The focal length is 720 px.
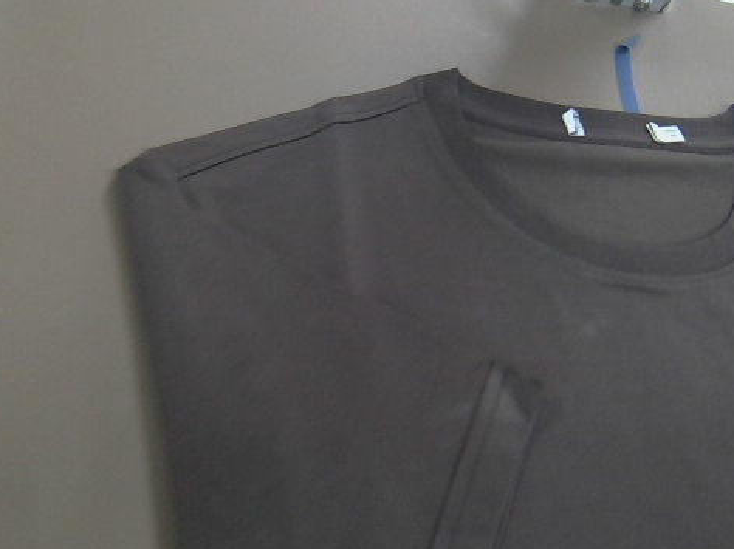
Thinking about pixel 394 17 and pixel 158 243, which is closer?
pixel 158 243

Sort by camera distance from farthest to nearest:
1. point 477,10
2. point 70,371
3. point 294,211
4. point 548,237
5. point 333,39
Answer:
point 477,10
point 333,39
point 548,237
point 294,211
point 70,371

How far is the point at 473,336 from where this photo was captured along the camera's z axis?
303mm

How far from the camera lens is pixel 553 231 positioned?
339mm

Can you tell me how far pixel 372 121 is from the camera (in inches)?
13.48

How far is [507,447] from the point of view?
0.283 m

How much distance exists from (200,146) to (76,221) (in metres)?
0.062

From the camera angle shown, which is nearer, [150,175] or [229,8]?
[150,175]

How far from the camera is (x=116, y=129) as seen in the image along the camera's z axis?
1.004ft

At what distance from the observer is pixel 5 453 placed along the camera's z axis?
0.779 feet

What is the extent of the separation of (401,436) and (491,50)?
0.216 m

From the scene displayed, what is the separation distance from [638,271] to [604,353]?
0.164ft

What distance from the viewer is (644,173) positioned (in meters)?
0.371

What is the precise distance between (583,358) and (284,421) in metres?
0.134

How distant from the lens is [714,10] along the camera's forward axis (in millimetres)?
446

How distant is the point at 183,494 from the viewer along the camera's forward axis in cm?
24.6

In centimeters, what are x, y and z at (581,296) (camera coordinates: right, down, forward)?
(9.7, 1.0, 32.6)

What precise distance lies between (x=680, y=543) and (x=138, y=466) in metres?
0.211

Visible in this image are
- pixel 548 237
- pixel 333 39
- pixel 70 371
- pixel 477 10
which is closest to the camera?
pixel 70 371

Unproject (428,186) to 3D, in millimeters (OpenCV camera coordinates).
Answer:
(28, -40, 333)

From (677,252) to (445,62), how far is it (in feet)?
0.488

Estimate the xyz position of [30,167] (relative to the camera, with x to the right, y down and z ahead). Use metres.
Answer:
(-0.134, -0.042, 0.288)

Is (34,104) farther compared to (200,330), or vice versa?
(34,104)
